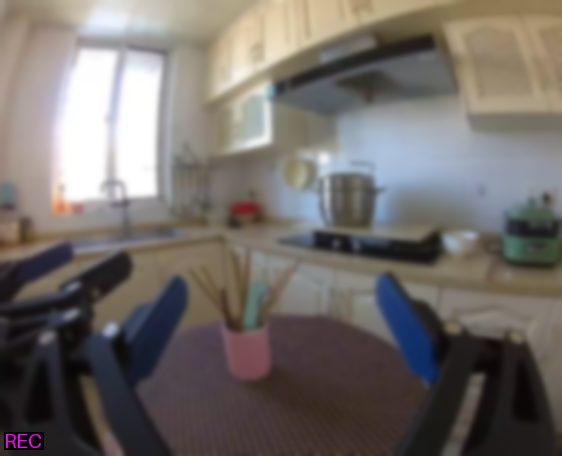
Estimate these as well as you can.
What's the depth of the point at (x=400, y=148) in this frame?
120.2 cm.
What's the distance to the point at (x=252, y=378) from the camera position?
40.9 cm.
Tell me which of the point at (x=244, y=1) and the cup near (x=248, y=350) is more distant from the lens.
The point at (x=244, y=1).
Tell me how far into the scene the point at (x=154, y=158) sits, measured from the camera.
178.8 cm.
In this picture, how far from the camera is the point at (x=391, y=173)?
126.4 cm.
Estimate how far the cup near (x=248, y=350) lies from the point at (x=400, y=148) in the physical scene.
122.7 cm.
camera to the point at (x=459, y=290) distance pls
60.3 cm.
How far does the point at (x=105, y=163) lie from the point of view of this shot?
149.3 cm.
